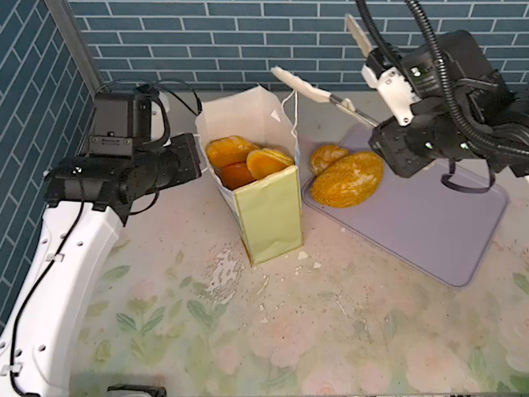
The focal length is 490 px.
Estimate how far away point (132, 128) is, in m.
0.576
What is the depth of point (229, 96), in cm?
86.4
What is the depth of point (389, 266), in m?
0.947
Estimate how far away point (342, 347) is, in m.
0.849
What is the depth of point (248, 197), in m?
0.750
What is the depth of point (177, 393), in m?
0.799
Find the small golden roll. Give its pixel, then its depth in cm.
(322, 158), 104.4 cm
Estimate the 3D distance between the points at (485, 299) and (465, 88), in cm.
60.2
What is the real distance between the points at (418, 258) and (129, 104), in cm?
62.6
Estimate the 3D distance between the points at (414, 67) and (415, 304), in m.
0.582
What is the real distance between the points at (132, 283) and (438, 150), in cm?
68.3
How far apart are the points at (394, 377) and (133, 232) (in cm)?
57.6
